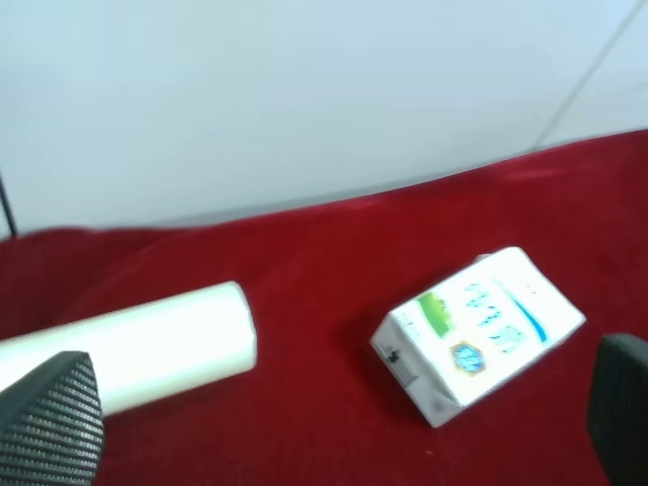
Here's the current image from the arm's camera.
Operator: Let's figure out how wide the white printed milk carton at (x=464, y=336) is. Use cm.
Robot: 6.4
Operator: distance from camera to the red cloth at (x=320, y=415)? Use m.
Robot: 0.344
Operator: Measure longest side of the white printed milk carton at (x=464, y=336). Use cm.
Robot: 11.3
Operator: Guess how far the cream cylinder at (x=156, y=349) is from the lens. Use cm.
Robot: 29.8
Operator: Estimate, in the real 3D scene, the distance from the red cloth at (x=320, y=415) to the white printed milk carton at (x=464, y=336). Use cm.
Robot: 9.1
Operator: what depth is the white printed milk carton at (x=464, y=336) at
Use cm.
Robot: 34.4
